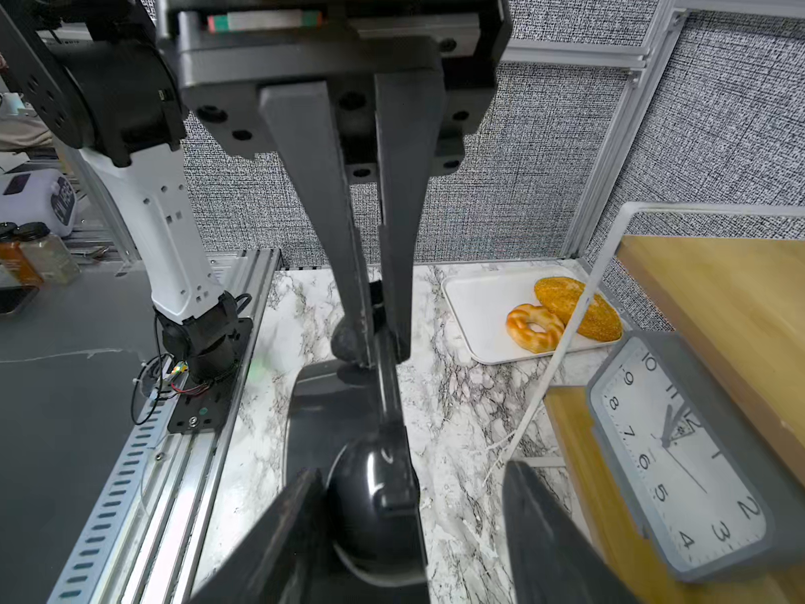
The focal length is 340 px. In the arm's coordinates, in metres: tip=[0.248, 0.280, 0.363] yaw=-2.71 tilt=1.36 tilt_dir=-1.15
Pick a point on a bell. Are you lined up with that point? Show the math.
Bell: at (371, 497)
Where the gripper would land if it went straight down: (415, 485)
Gap right in the image ≈ -0.012 m
Gap up in the image ≈ -0.004 m
Image right, in the arm's axes = (cos(yaw), sin(yaw)) = (cos(-2.71), sin(-2.71)) = (-0.908, -0.418)
Image up, in the arm's axes = (-sin(yaw), cos(yaw)) = (0.418, -0.908)
Move = gap right × image right + gap up × image up = -0.012 × (-0.908, -0.418) + (-0.004) × (0.418, -0.908) = (0.009, 0.009) m
Goal = tip + move = (0.248, 0.280) + (0.009, 0.009) = (0.257, 0.289) m
Distance to move = √(0.009² + 0.009²) = 0.013 m
Lined up (within 0.02 m)? 0.013 < 0.02, so yes
